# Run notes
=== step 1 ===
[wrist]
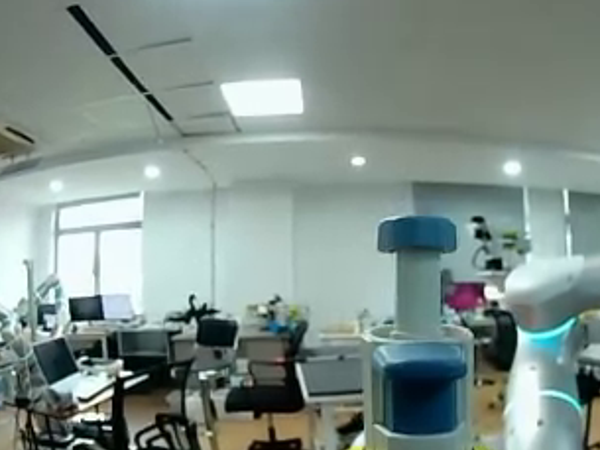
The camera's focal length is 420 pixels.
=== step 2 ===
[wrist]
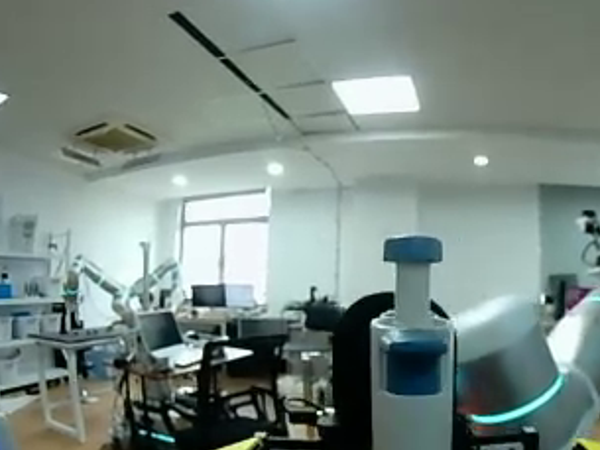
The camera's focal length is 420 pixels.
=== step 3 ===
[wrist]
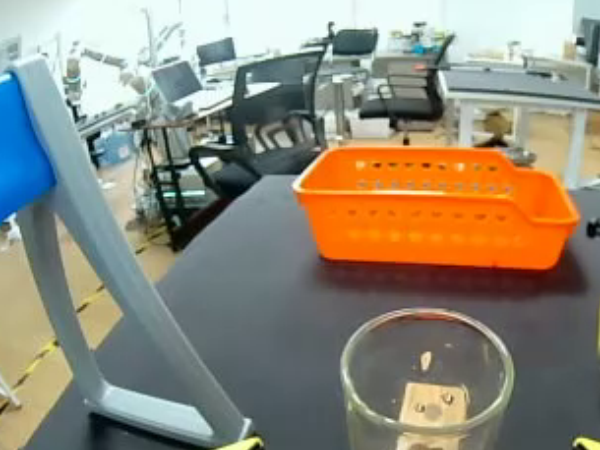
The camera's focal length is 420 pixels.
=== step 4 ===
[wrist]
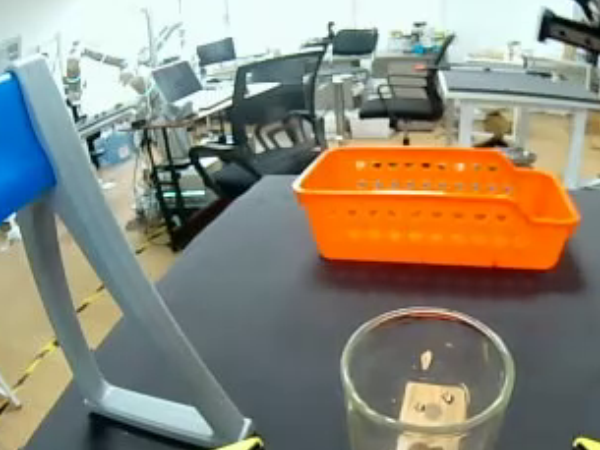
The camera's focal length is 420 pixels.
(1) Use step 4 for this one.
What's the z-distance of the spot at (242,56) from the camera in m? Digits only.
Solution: 5.49
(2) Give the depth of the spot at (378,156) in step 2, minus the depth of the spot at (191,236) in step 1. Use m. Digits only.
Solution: -1.01
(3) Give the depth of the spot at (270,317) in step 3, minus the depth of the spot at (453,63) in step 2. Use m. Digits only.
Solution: -2.20
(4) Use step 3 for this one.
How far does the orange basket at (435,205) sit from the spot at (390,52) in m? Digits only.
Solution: 3.80
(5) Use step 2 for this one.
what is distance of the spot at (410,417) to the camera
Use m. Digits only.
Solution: 0.10
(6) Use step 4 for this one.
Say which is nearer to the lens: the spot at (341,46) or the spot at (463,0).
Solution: spot at (341,46)
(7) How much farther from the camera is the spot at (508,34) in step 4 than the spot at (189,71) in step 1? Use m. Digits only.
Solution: 1.46
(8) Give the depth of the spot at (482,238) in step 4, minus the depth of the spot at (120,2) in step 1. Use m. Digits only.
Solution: -1.44
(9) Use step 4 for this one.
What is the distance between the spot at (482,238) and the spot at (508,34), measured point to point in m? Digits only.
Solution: 4.94
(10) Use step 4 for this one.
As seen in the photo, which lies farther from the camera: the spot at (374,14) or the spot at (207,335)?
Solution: spot at (374,14)
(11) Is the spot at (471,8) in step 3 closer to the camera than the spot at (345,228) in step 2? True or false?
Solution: True
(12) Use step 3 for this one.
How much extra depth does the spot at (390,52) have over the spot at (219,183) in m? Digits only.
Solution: 1.97
